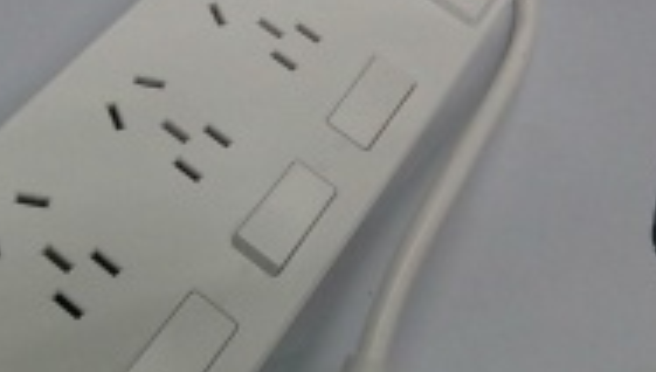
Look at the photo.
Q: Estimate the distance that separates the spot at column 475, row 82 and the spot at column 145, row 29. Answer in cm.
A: 11.0 cm
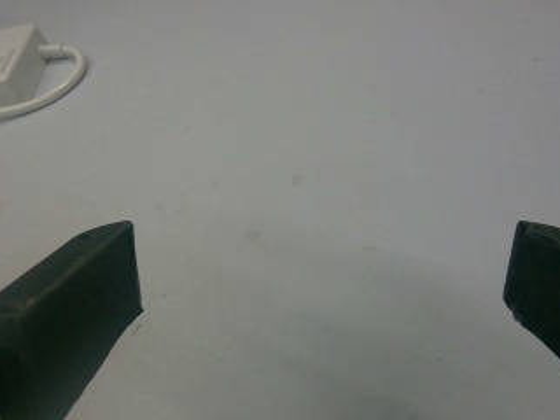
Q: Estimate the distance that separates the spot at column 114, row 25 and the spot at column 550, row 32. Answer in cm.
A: 38.4 cm
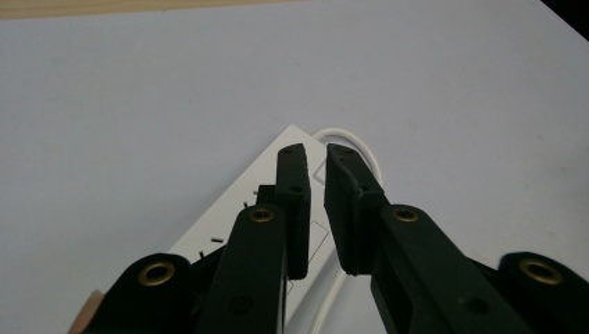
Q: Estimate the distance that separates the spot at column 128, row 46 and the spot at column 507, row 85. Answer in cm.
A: 43.7 cm
